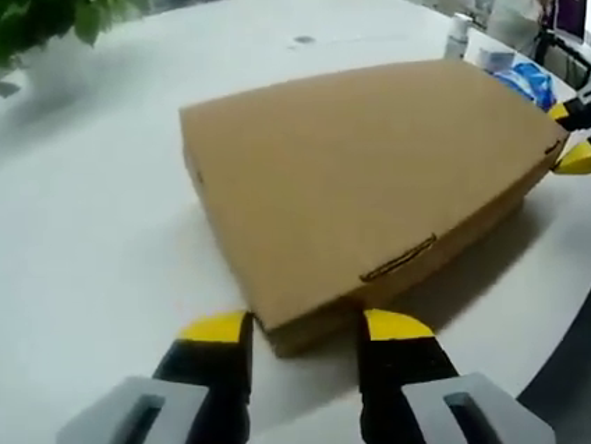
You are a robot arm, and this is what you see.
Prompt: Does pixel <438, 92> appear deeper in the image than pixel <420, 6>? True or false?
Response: False.

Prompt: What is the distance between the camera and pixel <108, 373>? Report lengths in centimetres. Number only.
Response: 15.4

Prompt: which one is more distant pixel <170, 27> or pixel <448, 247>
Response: pixel <170, 27>

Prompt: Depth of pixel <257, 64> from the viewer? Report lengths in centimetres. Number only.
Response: 41.9

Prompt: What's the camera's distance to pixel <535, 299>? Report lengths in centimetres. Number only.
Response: 18.2

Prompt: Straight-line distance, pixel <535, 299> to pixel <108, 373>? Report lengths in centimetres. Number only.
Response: 33.2

